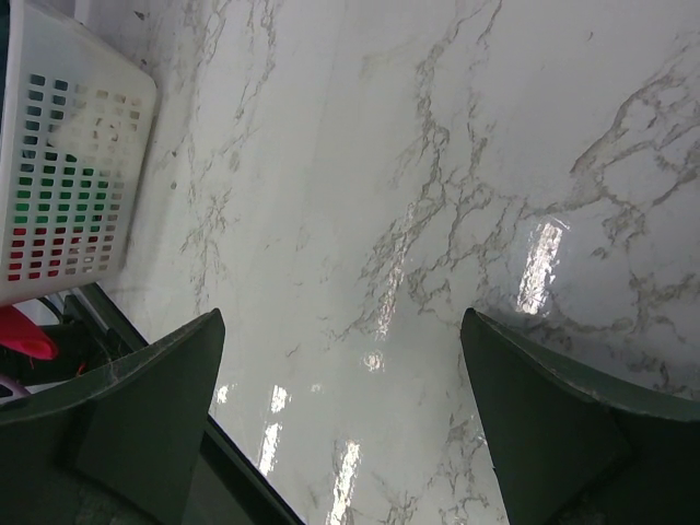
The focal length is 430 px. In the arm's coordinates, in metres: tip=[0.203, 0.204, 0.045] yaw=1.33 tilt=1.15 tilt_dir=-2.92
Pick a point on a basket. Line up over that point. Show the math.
Basket: pixel (79, 101)
Where the gripper would land: (405, 319)
Gap right in the image ≈ -0.237 m
Gap up in the image ≈ 0.153 m
Image right, in the arm's axes = (cos(yaw), sin(yaw)) = (cos(1.33), sin(1.33)) = (0.238, 0.971)
Image up, in the arm's axes = (-sin(yaw), cos(yaw)) = (-0.971, 0.238)
Move = gap right * image right + gap up * image up = -0.237 * (0.238, 0.971) + 0.153 * (-0.971, 0.238) = (-0.205, -0.194) m
Goal = tip + move = (0.203, 0.204) + (-0.205, -0.194) = (-0.002, 0.010) m
Length of the move = sqrt((-0.205)^2 + (-0.194)^2) = 0.282 m
Lined up before moving (within 0.02 m)? 0.282 >= 0.02, so no
